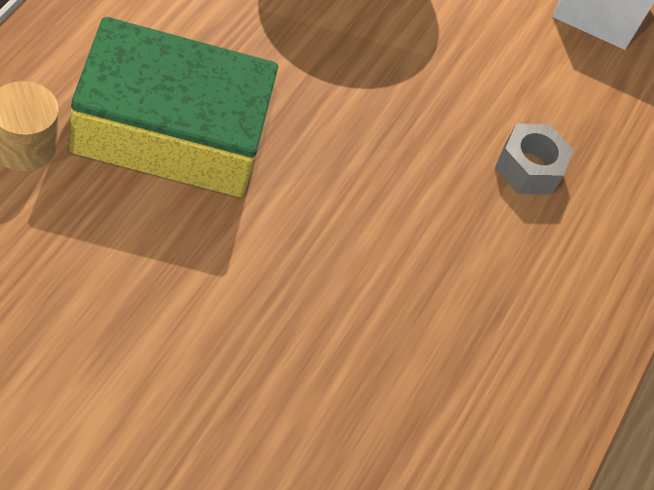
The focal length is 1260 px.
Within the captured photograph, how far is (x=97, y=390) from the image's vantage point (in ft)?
1.767

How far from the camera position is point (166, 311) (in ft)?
1.857

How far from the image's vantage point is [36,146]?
1.891 ft

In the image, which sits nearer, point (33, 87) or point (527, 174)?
point (33, 87)

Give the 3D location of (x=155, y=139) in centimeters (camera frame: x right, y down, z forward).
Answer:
(-7.9, -4.9, 57.9)

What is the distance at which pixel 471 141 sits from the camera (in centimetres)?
65.8

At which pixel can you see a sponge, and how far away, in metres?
(170, 106), 0.578 metres

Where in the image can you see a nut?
(539,147)

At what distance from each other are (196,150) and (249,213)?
1.72 inches

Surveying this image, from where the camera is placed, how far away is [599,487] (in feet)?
4.816

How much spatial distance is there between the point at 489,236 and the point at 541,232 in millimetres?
29

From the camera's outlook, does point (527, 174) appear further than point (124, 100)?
Yes

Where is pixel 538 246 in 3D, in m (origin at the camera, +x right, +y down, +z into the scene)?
(0.105, 0.001, 0.630)

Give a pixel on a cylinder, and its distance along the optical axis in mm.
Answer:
(23, 125), 569 mm

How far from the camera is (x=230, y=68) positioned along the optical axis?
598 millimetres

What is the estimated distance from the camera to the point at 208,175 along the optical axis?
1.953 feet

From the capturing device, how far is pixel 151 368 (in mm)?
549

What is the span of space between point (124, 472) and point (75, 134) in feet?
0.534

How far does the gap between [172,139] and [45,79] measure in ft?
0.288
